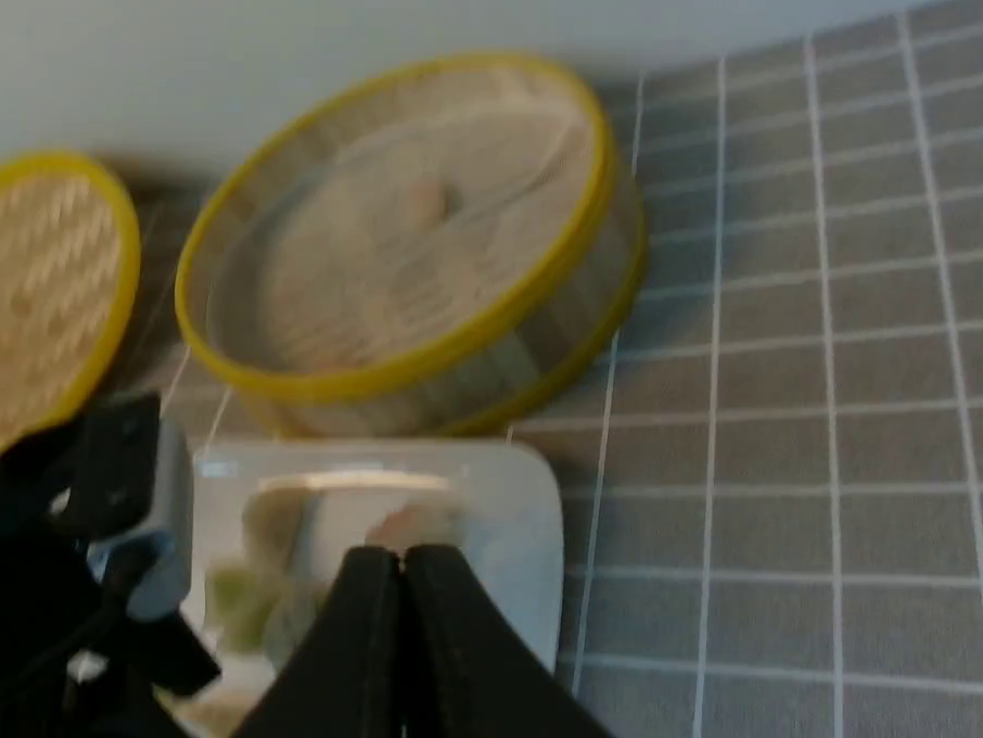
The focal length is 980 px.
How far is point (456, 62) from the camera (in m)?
0.584
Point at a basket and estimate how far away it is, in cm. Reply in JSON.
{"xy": [413, 258], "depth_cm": 55.4}
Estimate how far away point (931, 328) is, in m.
0.414
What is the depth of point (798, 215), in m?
0.483
